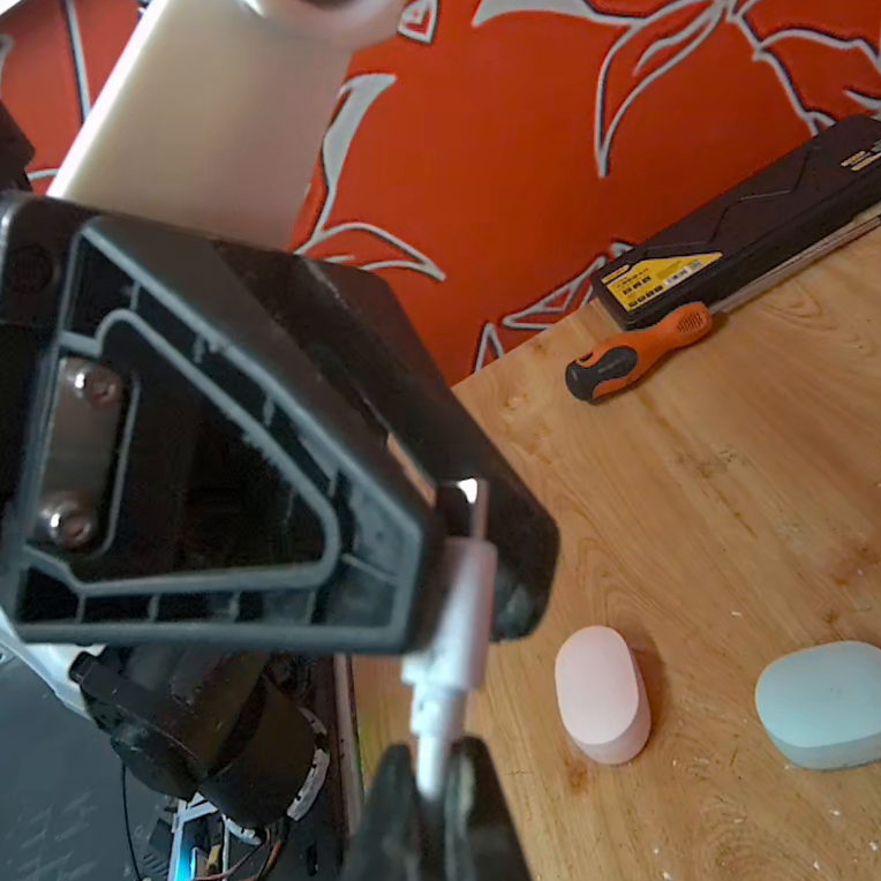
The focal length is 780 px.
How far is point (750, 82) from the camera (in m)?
0.67
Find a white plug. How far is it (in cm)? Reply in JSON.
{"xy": [452, 665], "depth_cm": 9.3}
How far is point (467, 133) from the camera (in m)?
0.65
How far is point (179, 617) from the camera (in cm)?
12.0
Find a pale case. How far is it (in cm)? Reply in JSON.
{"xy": [834, 705], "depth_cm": 32.1}
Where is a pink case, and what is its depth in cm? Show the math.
Pixel: (603, 694)
Opposite edges: (559, 705), (644, 687)
Span in the image = sqrt((644 - 559)^2 + (705 - 687)^2) = 87 px
Physical span ≈ 4.2 cm
Depth = focal length * physical span / span in the image = 780 * 4.2 / 87 = 37.7 cm
